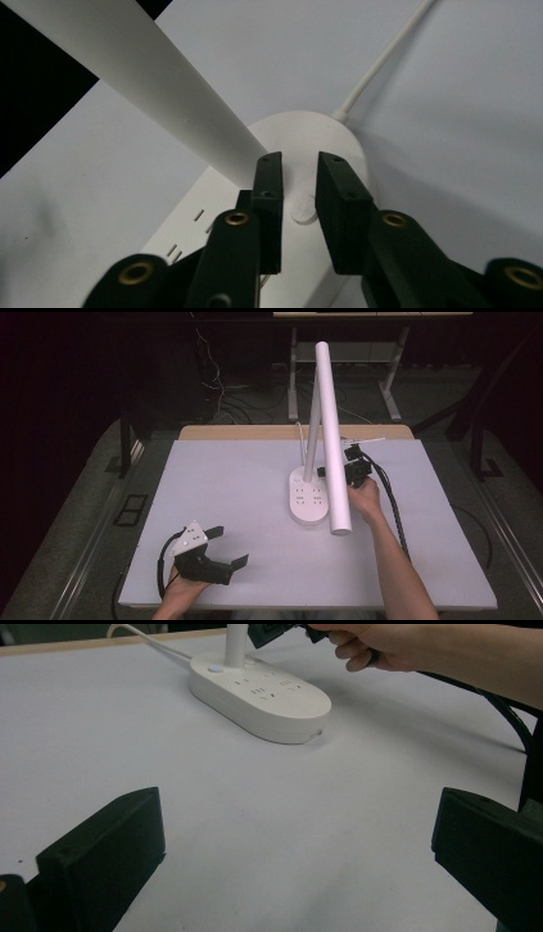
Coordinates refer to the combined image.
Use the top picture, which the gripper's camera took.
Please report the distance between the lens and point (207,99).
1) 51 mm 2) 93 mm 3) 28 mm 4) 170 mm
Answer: 2) 93 mm
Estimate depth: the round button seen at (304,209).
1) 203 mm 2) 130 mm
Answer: 2) 130 mm
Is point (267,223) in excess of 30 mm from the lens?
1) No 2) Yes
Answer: 2) Yes
